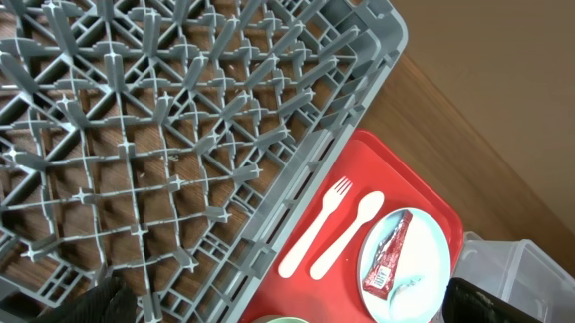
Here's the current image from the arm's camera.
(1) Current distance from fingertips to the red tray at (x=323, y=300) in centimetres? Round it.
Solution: 37 centimetres
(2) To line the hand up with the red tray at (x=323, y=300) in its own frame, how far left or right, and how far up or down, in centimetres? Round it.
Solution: right: 5 centimetres / down: 27 centimetres
